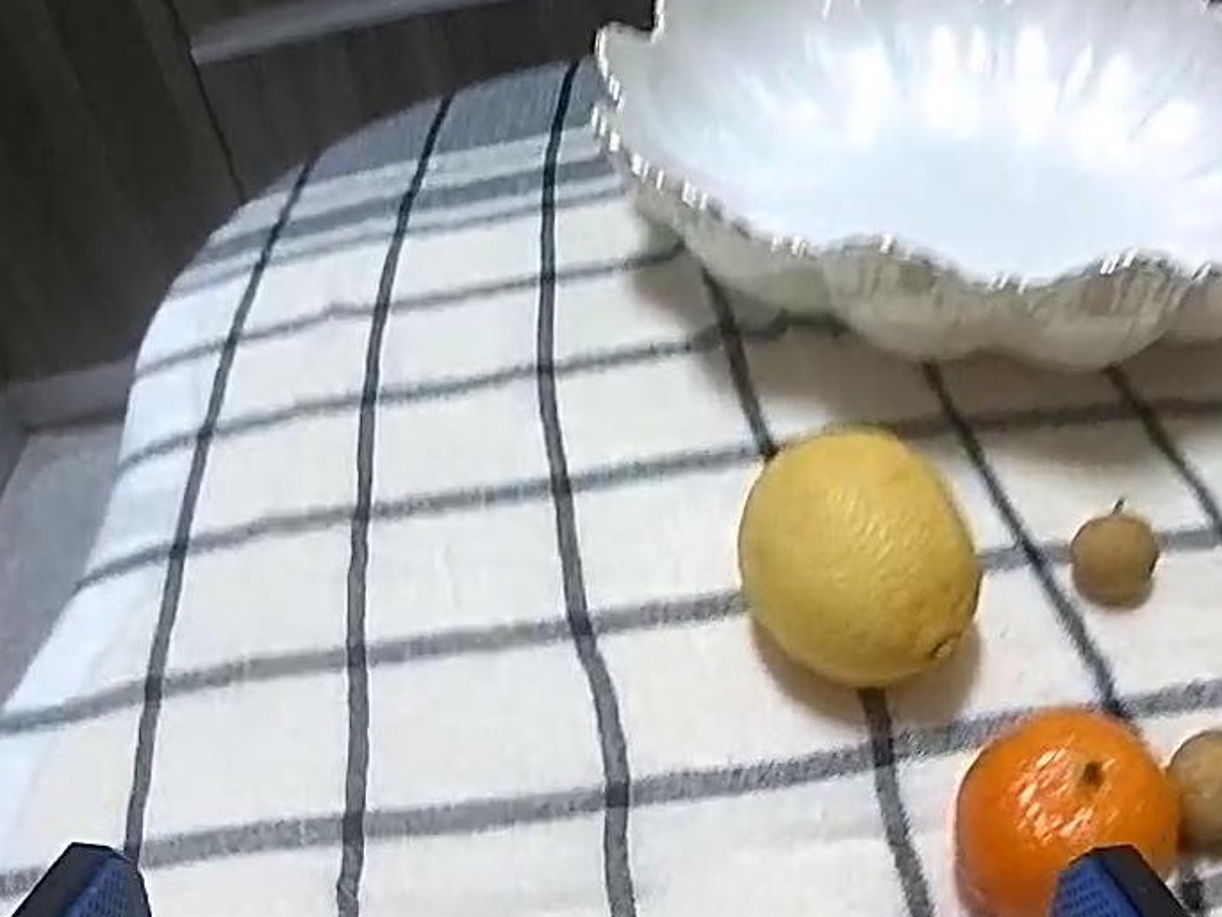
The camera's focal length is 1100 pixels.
From the white scalloped bowl at (924, 138), is the lemon down or up in the frame?
down
Would the lemon turn out too wide for fingers spreading to 12 centimeters? (yes/no)
No.
Would moving the white scalloped bowl at (924, 138) left or right bring it to the horizontal centre of the image?
left
